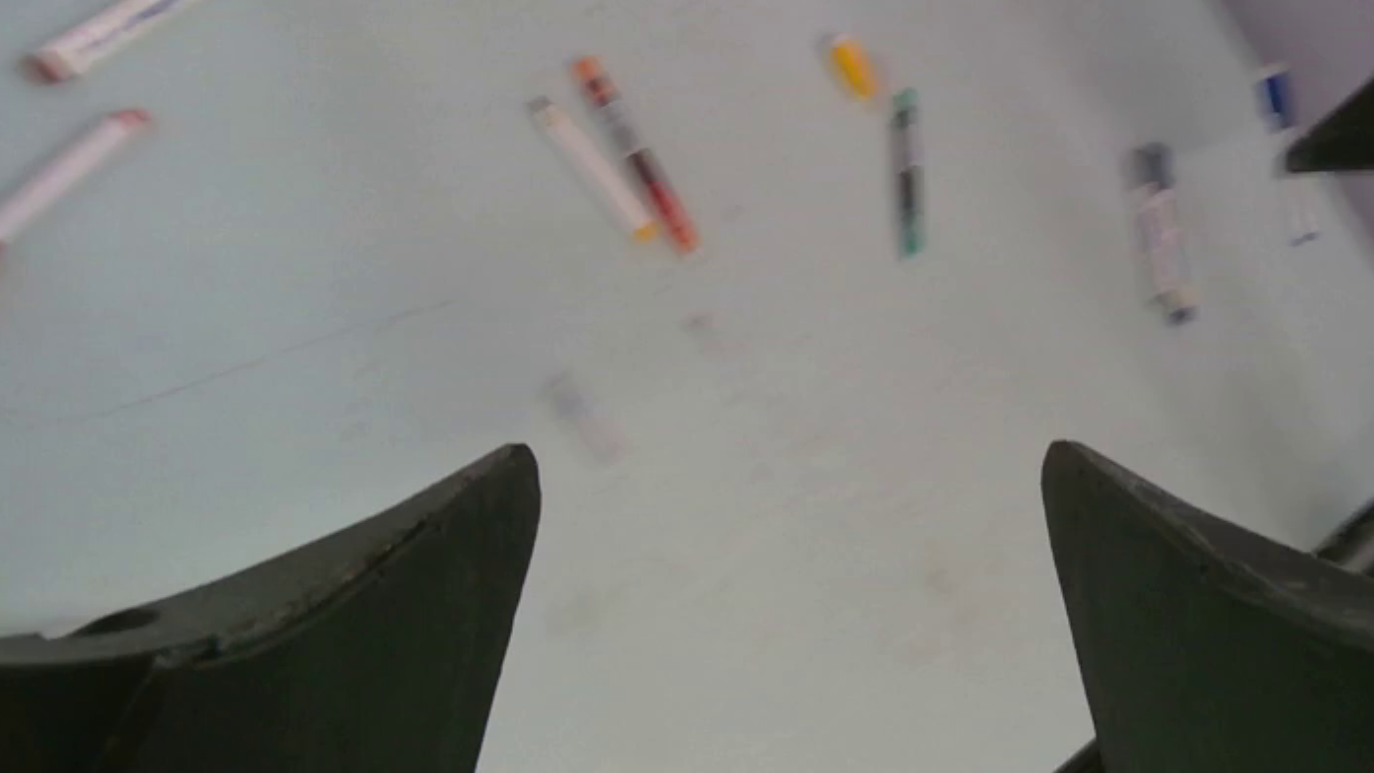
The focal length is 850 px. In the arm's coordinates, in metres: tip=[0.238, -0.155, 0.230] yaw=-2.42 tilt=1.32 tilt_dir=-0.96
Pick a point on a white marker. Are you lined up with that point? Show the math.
White marker: at (127, 20)
Spot straight below the gripper: (574, 610)
Gap right in the picture ~ -0.205 m
Gap up in the picture ~ 0.220 m
Picture right, in the arm's axes = (cos(yaw), sin(yaw)) = (cos(-2.42), sin(-2.42)) = (-0.751, -0.661)
Picture up, in the arm's axes = (-sin(yaw), cos(yaw)) = (0.661, -0.751)
Move = gap right * picture right + gap up * picture up = -0.205 * (-0.751, -0.661) + 0.220 * (0.661, -0.751) = (0.299, -0.030) m
Goal = tip + move = (0.238, -0.155) + (0.299, -0.030) = (0.537, -0.185) m
Distance to move = sqrt(0.299**2 + (-0.030)**2) = 0.301 m
Lined up (within 0.02 m)? 0.301 >= 0.02, so no
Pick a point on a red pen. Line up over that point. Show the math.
Red pen: at (598, 87)
Spot straight below the gripper: (574, 610)
Gap right in the picture ~ -0.016 m (measured parallel to the ground, though from here the point appears right of the landing spot)
Gap up in the picture ~ 0.256 m
Picture right, in the arm's axes = (cos(yaw), sin(yaw)) = (cos(-2.42), sin(-2.42)) = (-0.751, -0.661)
Picture up, in the arm's axes = (-sin(yaw), cos(yaw)) = (0.661, -0.751)
Move = gap right * picture right + gap up * picture up = -0.016 * (-0.751, -0.661) + 0.256 * (0.661, -0.751) = (0.181, -0.182) m
Goal = tip + move = (0.238, -0.155) + (0.181, -0.182) = (0.419, -0.337) m
Distance to move = sqrt(0.181**2 + (-0.182)**2) = 0.257 m
Lined up before the move (within 0.02 m)? 0.257 >= 0.02, so no
